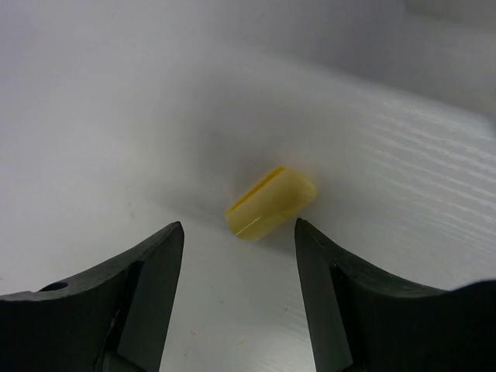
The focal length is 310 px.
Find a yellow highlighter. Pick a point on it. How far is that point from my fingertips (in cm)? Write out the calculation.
Where the fingertips would meet: at (238, 228), depth ≈ 14.9 cm
Yellow highlighter: at (284, 190), depth ≈ 14.5 cm
Forward = object depth - fingertip depth = 14.5 - 14.9 = -0.4 cm
Right of the fingertips ≈ 2.2 cm
Down from the fingertips ≈ -1.8 cm
Straight-line distance = sqrt(forward^2 + right^2 + down^2) = sqrt((-0.4)^2 + 2.2^2 + (-1.8)^2) = 2.9 cm
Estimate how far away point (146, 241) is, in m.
0.115
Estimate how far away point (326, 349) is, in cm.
9.0
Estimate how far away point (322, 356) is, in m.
0.094
